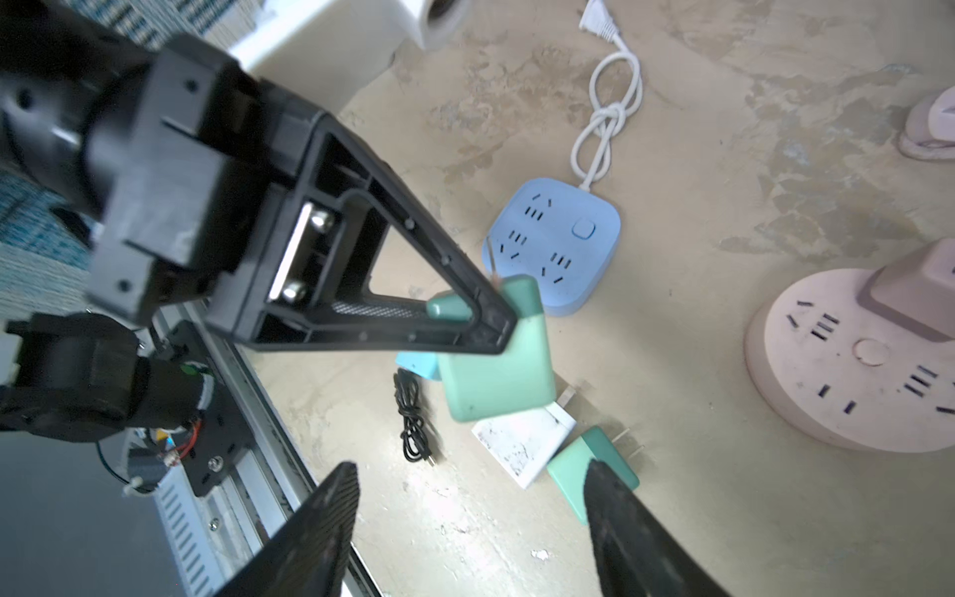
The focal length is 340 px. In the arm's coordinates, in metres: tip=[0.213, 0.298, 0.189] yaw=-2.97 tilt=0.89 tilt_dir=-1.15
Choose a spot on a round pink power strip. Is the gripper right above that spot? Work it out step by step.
Round pink power strip: at (857, 380)
Going straight down, the gripper lands at: (532, 460)
Offset right in the picture ~ 0.188 m
Offset up in the picture ~ 0.041 m
Picture right, in the arm's axes = (cos(yaw), sin(yaw)) = (cos(-2.97), sin(-2.97)) = (-0.985, -0.171)
Picture up, in the arm's axes = (-sin(yaw), cos(yaw)) = (0.171, -0.985)
Move = offset right * picture right + offset up * picture up = 0.188 * (-0.985, -0.171) + 0.041 * (0.171, -0.985) = (-0.178, -0.073) m
Goal = tip + move = (0.213, 0.298) + (-0.178, -0.073) = (0.035, 0.225) m
Length of the move = sqrt((-0.178)**2 + (-0.073)**2) = 0.192 m
Lined up (within 0.02 m)? 0.192 >= 0.02, so no
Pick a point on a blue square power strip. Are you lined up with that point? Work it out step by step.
Blue square power strip: at (555, 231)
Going straight down, the gripper lands at: (532, 460)
Offset right in the picture ~ 0.030 m
Offset up in the picture ~ 0.161 m
Picture right, in the arm's axes = (cos(yaw), sin(yaw)) = (cos(-2.97), sin(-2.97)) = (-0.985, -0.171)
Picture up, in the arm's axes = (-sin(yaw), cos(yaw)) = (0.171, -0.985)
Move = offset right * picture right + offset up * picture up = 0.030 * (-0.985, -0.171) + 0.161 * (0.171, -0.985) = (-0.002, -0.164) m
Goal = tip + move = (0.213, 0.298) + (-0.002, -0.164) = (0.211, 0.134) m
Length of the move = sqrt((-0.002)**2 + (-0.164)**2) = 0.164 m
Lined up (within 0.02 m)? 0.164 >= 0.02, so no
